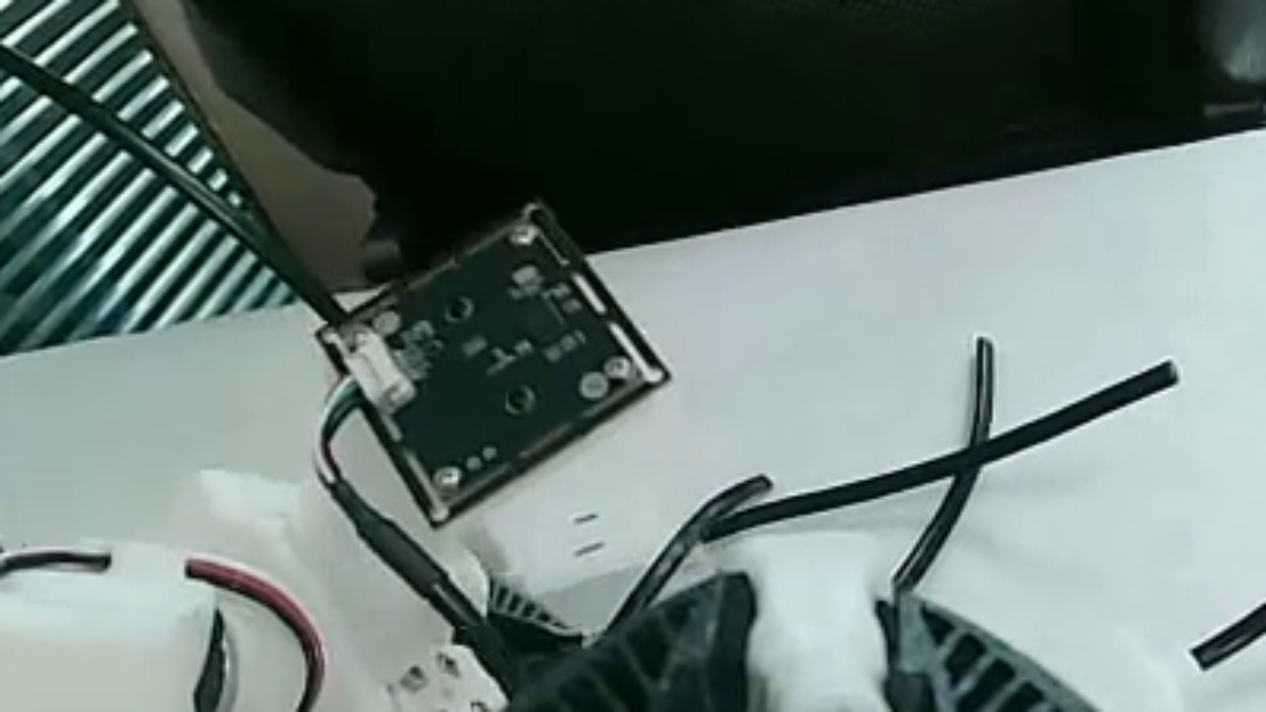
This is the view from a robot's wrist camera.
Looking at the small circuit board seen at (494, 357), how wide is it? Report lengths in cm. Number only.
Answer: 3.9
